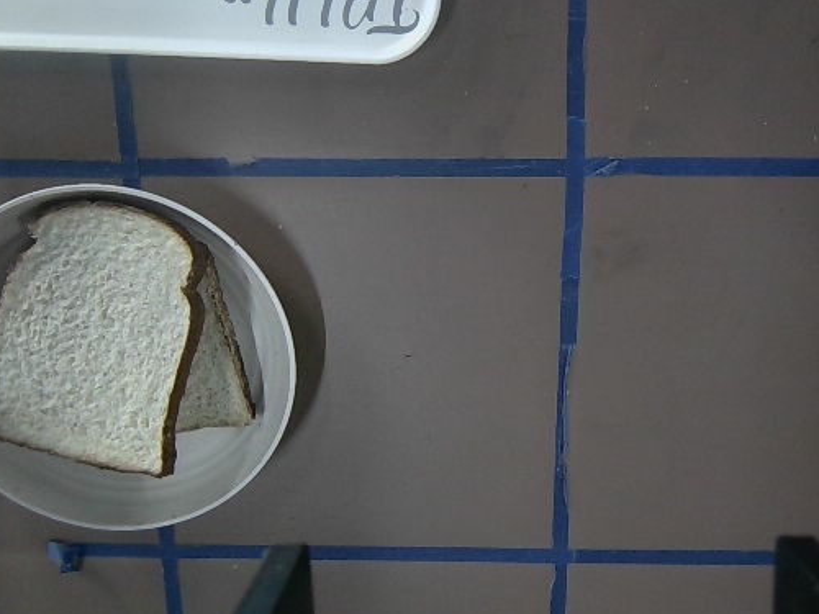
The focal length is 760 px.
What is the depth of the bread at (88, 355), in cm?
40.7
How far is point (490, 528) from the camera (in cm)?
46.7
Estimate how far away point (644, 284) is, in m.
0.429
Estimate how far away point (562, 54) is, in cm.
40.1
